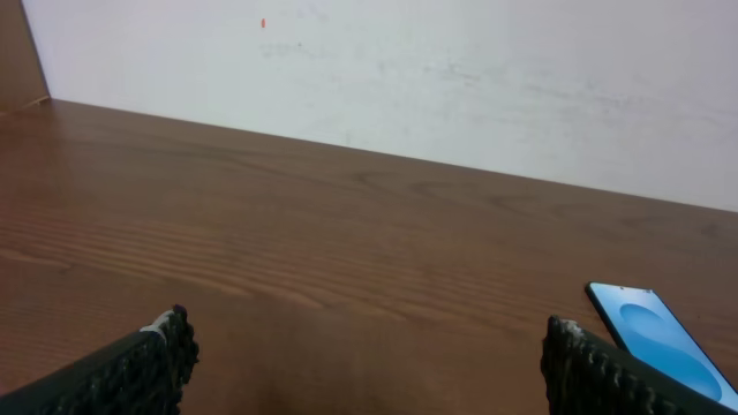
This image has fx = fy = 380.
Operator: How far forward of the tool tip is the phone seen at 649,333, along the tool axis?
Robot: 0.182 metres
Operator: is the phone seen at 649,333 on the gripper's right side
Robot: Yes
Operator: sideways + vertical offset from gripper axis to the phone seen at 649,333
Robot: 0.253 metres to the right, 0.179 metres down
